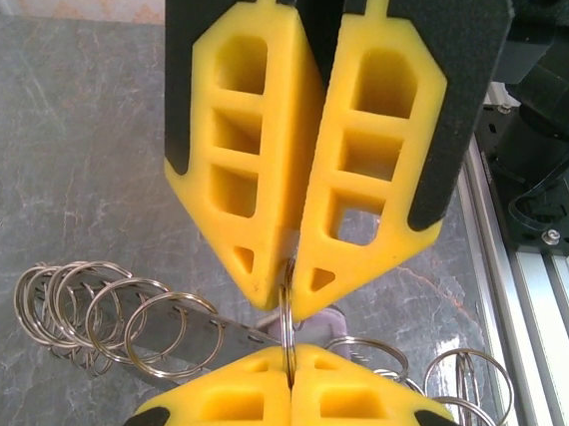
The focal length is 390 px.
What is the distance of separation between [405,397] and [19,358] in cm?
30.8

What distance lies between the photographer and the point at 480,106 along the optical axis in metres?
0.064

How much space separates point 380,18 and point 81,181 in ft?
1.274

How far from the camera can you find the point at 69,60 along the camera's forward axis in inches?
20.76

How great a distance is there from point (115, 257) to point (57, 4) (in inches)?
21.77

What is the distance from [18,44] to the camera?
553 millimetres

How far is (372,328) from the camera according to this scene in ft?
0.963

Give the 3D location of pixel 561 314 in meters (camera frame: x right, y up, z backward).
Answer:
(0.217, -0.080, -0.302)

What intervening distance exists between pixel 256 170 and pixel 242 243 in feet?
0.053

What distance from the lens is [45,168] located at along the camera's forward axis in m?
0.399

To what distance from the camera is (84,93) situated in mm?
480

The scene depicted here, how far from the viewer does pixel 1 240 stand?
1.123ft

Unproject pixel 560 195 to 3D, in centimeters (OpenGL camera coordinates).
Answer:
(25.9, 1.7, -36.5)

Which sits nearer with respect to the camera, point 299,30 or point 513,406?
point 299,30

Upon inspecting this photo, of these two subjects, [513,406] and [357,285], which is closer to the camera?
[357,285]

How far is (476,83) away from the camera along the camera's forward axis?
6.3cm

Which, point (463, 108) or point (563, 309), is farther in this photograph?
point (563, 309)
